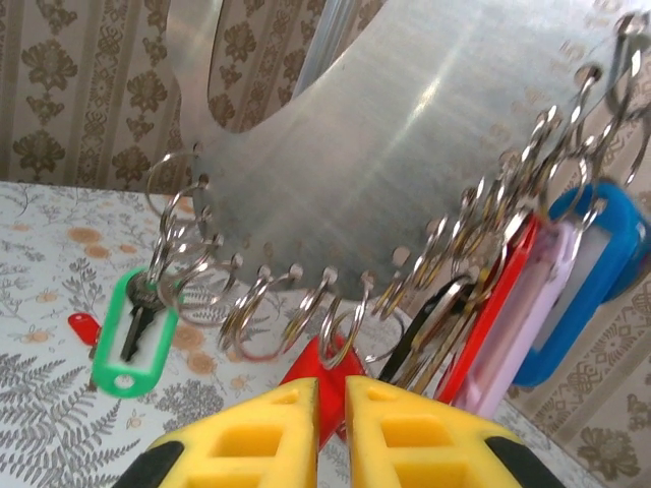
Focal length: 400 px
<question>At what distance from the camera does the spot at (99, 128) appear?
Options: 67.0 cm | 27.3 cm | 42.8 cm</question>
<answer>67.0 cm</answer>
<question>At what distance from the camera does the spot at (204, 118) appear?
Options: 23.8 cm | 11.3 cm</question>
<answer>11.3 cm</answer>
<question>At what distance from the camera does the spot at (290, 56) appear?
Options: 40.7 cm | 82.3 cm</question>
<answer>82.3 cm</answer>
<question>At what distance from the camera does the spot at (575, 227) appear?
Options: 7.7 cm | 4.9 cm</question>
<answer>7.7 cm</answer>
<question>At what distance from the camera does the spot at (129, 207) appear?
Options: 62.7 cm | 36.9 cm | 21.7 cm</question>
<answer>62.7 cm</answer>
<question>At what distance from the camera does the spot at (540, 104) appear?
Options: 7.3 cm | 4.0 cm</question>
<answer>7.3 cm</answer>
